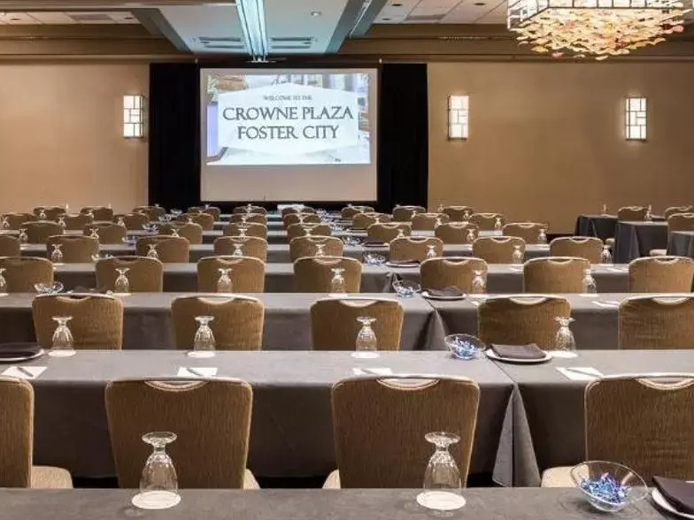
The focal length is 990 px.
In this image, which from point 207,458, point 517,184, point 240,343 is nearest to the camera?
point 207,458

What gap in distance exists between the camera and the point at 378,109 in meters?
18.8

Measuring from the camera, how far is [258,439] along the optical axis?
12.4 feet

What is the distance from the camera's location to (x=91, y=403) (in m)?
3.73

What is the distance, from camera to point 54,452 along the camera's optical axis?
3777 millimetres

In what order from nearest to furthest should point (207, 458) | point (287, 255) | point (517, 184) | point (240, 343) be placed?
1. point (207, 458)
2. point (240, 343)
3. point (287, 255)
4. point (517, 184)

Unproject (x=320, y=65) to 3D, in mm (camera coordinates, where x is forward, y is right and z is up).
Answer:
(18563, -530, 3736)

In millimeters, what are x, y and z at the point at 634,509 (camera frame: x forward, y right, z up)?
(2386, 652, -565)

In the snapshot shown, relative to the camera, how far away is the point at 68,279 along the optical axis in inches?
276

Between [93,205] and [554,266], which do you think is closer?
[554,266]

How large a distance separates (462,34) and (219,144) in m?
4.93

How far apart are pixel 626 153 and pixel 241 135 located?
7498mm

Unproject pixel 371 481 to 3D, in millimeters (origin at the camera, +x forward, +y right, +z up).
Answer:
(3298, 71, -709)

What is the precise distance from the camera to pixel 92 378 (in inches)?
147

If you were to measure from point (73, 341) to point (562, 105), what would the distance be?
1575 cm

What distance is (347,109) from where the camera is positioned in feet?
60.1

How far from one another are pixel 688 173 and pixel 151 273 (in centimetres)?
1539

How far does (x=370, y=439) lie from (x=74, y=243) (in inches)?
230

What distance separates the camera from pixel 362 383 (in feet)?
10.5

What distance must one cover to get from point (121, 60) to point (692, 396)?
53.5 feet

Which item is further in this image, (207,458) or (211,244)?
(211,244)

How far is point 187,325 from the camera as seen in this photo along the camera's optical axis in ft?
16.5

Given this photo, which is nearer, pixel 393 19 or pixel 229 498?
pixel 229 498
